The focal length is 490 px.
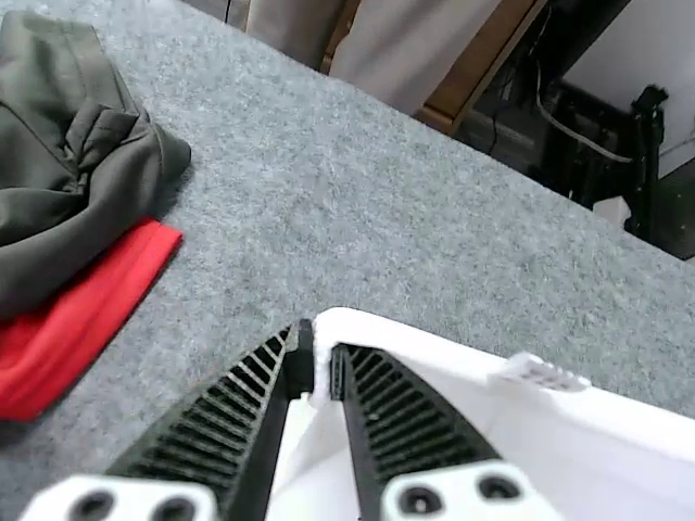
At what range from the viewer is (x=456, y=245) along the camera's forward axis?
319mm

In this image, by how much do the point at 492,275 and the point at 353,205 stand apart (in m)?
0.10

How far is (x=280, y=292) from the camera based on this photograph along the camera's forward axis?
0.927 feet

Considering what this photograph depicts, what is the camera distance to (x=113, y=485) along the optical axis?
7.2 centimetres

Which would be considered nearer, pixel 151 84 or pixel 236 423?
pixel 236 423

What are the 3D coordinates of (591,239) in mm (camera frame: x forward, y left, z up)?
(340, -177, 11)

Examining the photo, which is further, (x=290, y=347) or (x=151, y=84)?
(x=151, y=84)

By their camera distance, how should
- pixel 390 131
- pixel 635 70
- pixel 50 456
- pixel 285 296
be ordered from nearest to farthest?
pixel 50 456 < pixel 285 296 < pixel 390 131 < pixel 635 70

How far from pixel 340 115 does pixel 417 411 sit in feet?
0.94

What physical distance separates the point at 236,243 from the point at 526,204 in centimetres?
20.1

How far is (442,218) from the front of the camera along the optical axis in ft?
1.07

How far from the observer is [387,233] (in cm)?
31.3

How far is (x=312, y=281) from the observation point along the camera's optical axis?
0.29 metres

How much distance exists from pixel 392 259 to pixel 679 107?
119.4 cm

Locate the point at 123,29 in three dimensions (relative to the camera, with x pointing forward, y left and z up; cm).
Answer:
(34.7, 14.6, 15.8)

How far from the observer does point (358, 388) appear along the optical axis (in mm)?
105

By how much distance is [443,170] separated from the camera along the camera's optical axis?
0.34 metres

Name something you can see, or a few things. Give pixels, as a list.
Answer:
- red garment (77, 292)
- dark olive garment (65, 151)
